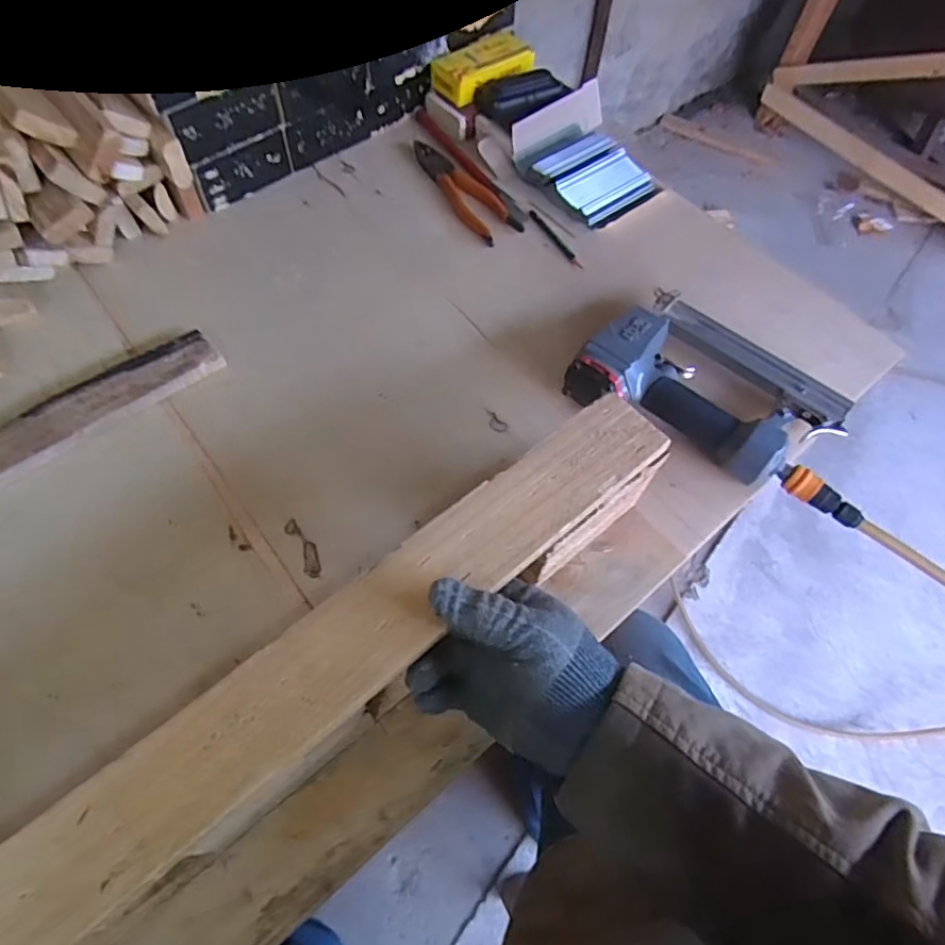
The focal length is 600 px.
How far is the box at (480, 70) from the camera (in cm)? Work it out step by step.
Opposite edges: (436, 92), (529, 45)
Physical size ≈ 13.3 cm
Size in pixels = sqrt((529 - 436)^2 + (92 - 45)^2) = 104 px
Distance = focal length * physical size / size in pixels = 600 * 13.3 / 104 = 76.7 cm
